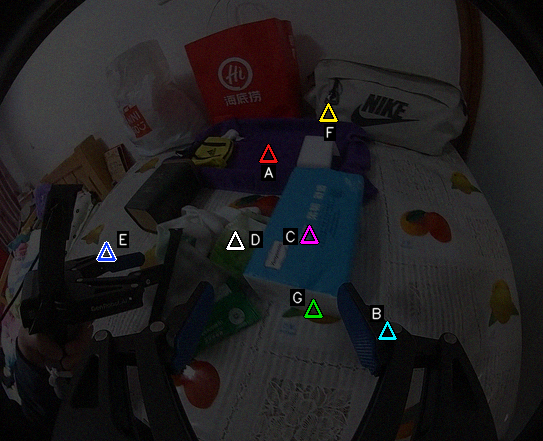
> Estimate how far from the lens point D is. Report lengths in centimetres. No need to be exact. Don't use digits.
twenty-four centimetres
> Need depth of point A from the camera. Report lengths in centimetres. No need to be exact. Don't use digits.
thirty-nine centimetres
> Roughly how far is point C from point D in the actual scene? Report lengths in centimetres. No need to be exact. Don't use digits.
nine centimetres
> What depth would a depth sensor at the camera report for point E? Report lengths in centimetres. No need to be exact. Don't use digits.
thirty centimetres
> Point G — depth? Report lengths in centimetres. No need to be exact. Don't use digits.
eighteen centimetres
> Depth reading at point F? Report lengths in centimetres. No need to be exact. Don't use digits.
thirty-eight centimetres
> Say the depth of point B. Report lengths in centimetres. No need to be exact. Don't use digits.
seven centimetres
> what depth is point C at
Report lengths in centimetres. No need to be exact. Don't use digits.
eighteen centimetres
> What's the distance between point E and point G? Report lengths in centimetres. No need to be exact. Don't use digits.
thirty-eight centimetres
